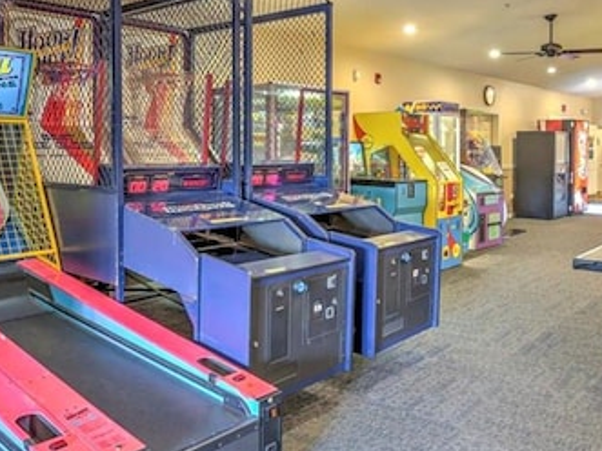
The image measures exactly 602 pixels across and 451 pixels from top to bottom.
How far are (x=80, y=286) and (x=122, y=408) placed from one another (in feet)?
3.05

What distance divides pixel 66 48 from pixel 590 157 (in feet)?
38.7

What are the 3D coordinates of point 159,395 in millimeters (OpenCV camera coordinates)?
(-541, 652, 2368)

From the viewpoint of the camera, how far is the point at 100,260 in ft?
10.3

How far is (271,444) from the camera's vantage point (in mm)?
2257

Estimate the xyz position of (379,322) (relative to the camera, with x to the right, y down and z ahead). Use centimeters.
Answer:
(43, 52, 313)

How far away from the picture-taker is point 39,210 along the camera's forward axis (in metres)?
3.29

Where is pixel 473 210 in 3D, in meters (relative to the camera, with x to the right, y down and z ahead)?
(2.16, -0.20, 6.91)

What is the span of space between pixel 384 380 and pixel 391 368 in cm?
20

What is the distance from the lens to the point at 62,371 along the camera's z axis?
2.53 meters

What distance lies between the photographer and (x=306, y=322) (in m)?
2.68

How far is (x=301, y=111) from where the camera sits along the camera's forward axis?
14.9ft

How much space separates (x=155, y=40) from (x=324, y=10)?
1.22m

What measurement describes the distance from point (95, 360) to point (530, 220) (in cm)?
926

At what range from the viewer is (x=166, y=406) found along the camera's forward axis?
2.28m

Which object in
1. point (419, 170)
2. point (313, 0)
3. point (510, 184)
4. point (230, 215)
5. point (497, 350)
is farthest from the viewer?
point (510, 184)

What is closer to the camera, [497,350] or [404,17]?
[497,350]

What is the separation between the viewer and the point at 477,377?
11.3 feet

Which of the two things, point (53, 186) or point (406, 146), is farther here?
point (406, 146)

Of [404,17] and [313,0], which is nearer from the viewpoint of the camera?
[313,0]

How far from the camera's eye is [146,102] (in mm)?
3967

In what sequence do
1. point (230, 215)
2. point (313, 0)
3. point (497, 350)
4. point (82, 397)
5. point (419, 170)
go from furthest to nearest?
1. point (419, 170)
2. point (313, 0)
3. point (497, 350)
4. point (230, 215)
5. point (82, 397)

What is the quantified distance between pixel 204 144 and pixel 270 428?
7.39ft
